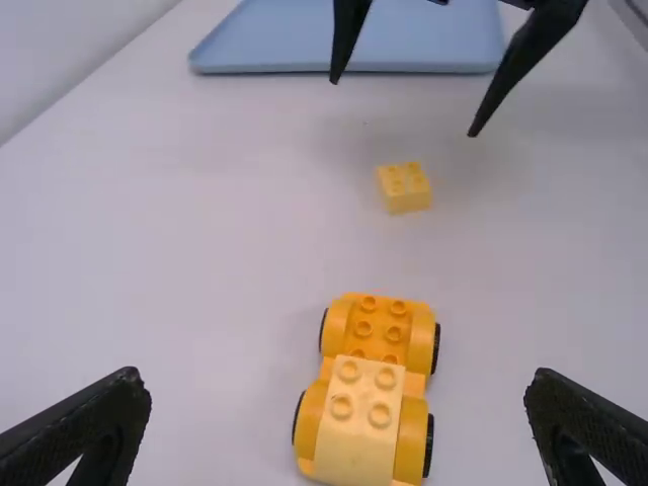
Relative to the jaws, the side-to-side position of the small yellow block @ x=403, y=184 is 0.050m to the right.
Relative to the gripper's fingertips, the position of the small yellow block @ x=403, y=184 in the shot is higher.
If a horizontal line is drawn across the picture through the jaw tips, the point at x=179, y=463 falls below it.
